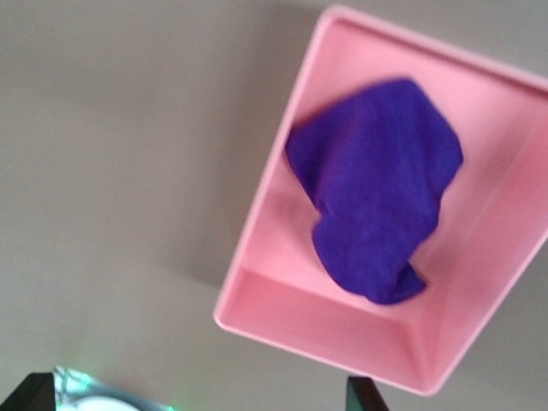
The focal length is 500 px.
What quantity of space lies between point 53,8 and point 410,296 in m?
0.485

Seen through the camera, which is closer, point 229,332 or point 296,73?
point 296,73

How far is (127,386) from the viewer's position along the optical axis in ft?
2.294

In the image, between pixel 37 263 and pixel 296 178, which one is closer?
pixel 296 178

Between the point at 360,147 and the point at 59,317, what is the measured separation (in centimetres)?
46.2

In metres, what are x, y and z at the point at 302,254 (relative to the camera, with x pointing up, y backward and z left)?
(-0.056, -0.572, -0.031)

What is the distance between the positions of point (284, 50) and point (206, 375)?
445mm

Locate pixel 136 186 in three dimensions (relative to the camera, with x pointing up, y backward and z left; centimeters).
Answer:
(2.1, -55.2, 15.7)

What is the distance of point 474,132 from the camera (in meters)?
0.493

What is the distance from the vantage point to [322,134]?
0.494 meters

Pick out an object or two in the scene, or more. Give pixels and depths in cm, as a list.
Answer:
- cloth (376, 204): 50.3 cm
- bin (521, 166): 49.1 cm

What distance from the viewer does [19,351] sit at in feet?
2.261

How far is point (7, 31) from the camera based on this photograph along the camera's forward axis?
0.482 meters

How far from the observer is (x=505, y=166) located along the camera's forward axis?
1.661 feet

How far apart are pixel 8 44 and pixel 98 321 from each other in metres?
0.362

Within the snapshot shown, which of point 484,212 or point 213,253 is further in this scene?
point 213,253

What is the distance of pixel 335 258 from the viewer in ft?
1.707

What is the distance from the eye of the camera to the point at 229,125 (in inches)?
20.10
